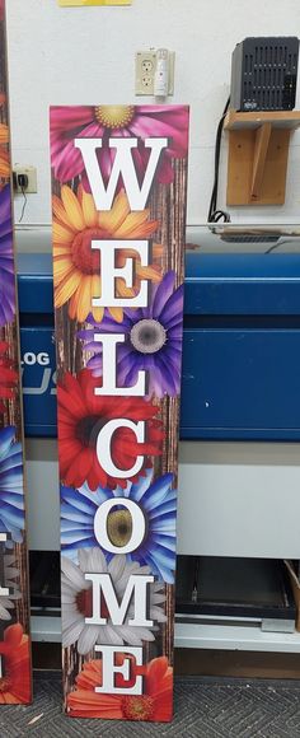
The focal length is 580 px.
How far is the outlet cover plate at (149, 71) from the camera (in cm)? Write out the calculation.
Opposite edges: (155, 48), (155, 96)
Real span ≈ 14.5 cm
Span in pixels = 96 - 48 = 48 px
Depth = focal length × real span / span in pixels = 580 × 14.5 / 48 = 175.2 cm
